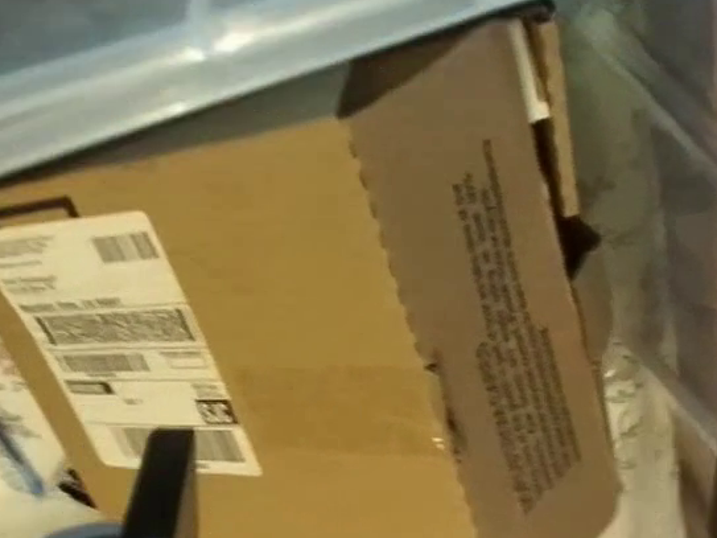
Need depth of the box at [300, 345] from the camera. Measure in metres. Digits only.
0.431

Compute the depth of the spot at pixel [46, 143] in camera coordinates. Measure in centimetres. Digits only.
27.1

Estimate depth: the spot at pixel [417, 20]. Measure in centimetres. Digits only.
26.2

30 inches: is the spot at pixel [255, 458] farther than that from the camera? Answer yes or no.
no

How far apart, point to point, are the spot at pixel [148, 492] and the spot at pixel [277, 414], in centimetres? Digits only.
33.7

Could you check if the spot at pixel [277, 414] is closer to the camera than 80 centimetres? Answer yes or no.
yes

